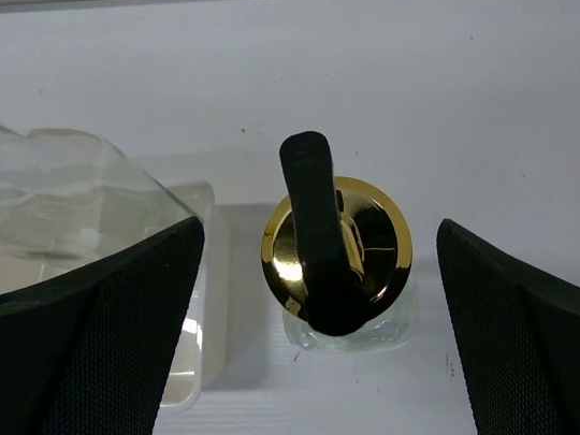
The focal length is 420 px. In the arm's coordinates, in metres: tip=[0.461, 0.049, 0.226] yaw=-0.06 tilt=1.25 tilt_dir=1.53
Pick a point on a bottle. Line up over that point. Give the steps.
Bottle: pixel (336, 246)
Where the gripper would land: (318, 228)
Offset right in the picture ≈ 0.013 m
Offset up in the picture ≈ -0.023 m
Picture right, in the arm's axes = (cos(yaw), sin(yaw)) = (cos(-0.06), sin(-0.06)) = (0.998, -0.060)
Picture up, in the arm's axes = (-sin(yaw), cos(yaw)) = (0.060, 0.998)
Move = offset right × picture right + offset up × picture up = 0.013 × (0.998, -0.060) + (-0.023) × (0.060, 0.998) = (0.012, -0.024) m
Target = tip + move = (0.461, 0.049) + (0.012, -0.024) = (0.473, 0.025) m
Length of the move = √(0.012² + (-0.024)²) = 0.027 m
Lined up before moving (within 0.02 m)? 0.027 ≥ 0.02, so no
